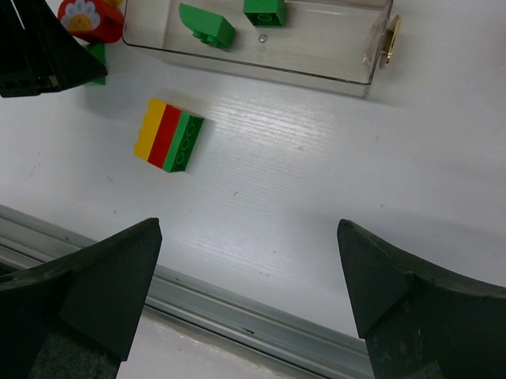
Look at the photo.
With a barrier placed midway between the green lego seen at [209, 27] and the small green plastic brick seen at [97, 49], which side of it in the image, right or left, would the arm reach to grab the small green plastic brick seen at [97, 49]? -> left
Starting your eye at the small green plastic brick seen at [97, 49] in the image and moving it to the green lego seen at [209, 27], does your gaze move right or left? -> right
